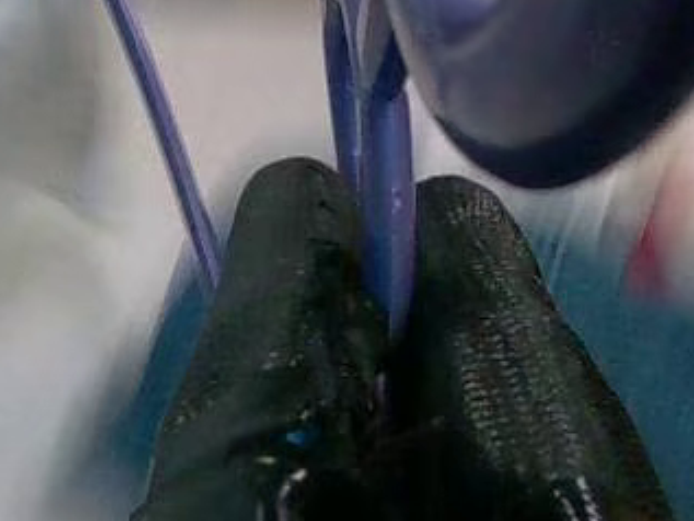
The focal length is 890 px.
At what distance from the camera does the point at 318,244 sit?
0.242 ft

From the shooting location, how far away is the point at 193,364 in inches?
2.67

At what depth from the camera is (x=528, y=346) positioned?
6.7 cm

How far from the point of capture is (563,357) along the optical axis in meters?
0.07

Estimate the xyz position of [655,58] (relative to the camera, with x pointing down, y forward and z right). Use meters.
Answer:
(-0.012, 0.053, 0.019)

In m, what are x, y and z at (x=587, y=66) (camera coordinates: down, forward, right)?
(-0.013, 0.056, 0.015)

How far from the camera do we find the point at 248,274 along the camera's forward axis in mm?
72

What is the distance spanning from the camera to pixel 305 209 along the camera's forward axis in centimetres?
7.8

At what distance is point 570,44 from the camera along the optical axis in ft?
0.18

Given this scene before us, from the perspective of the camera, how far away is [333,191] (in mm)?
83

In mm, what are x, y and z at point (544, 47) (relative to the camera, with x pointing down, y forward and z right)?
(-14, 58, 13)

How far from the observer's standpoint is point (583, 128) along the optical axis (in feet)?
0.20
